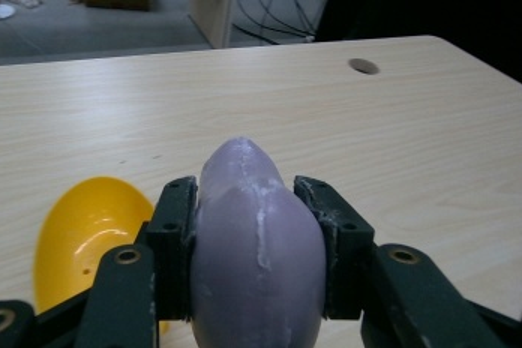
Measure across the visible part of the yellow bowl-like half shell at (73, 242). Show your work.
Physical size ≈ 8.5 cm
Endpoints: (33, 285), (130, 184)
Size in the image = √((130 − 33)² + (285 − 184)²) = 140 px
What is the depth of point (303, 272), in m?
0.070
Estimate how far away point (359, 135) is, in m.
0.394
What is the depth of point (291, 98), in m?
0.430
